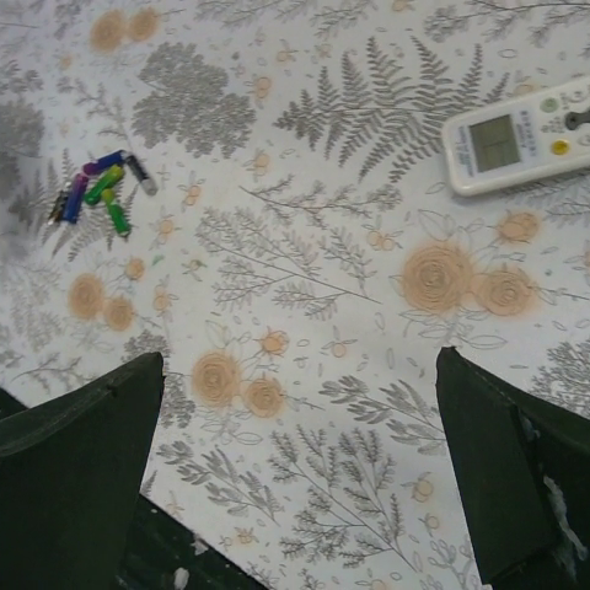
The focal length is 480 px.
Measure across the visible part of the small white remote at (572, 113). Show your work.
Real span ≈ 4.7 cm
Edge pixels: (564, 84), (587, 164)
Span in pixels = √((587 − 564)² + (164 − 84)²) = 83 px
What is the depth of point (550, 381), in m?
0.27
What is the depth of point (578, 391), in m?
0.26
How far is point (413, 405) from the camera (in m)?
0.30
